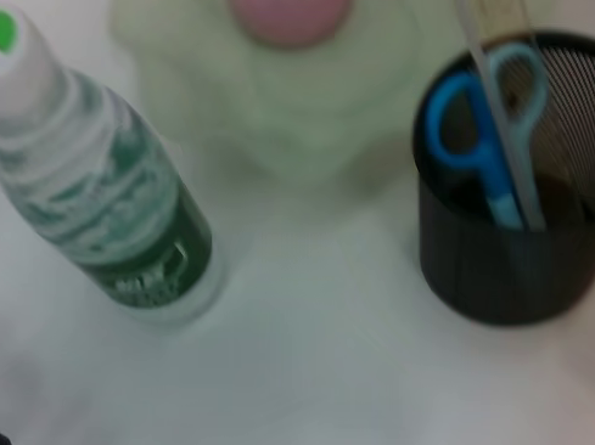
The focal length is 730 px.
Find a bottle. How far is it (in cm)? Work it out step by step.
Pixel: (93, 200)
Endpoints: (25, 219), (134, 110)
Size in the image = sqrt((134 - 25)^2 + (219 - 110)^2) = 154 px
Physical size ≈ 5.7 cm
Depth = focal length * physical size / size in the image = 730 * 5.7 / 154 = 27.0 cm
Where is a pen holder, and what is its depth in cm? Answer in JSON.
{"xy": [531, 242], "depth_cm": 25.5}
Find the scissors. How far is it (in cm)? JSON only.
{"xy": [476, 127], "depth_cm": 28.0}
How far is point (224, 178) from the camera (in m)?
0.393
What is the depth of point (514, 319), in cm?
32.1
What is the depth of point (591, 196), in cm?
31.6
